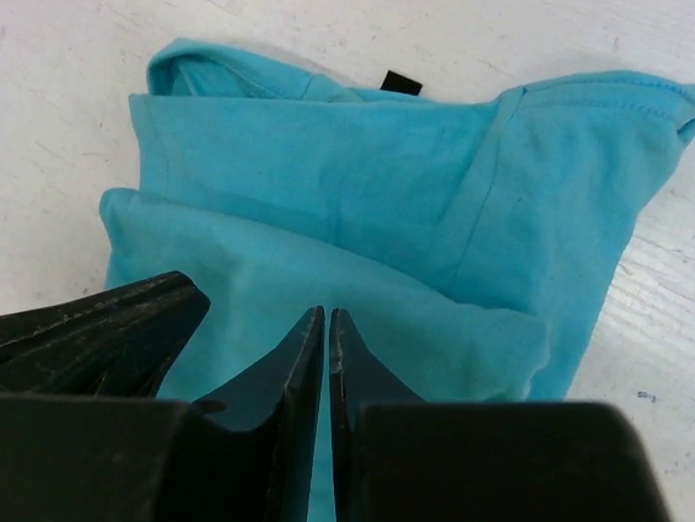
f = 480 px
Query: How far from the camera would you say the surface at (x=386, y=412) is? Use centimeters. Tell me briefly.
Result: 3.4 centimeters or so.
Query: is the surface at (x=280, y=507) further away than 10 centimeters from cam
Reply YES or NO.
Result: NO
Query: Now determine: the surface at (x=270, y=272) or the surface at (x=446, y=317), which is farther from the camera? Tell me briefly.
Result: I think the surface at (x=270, y=272).
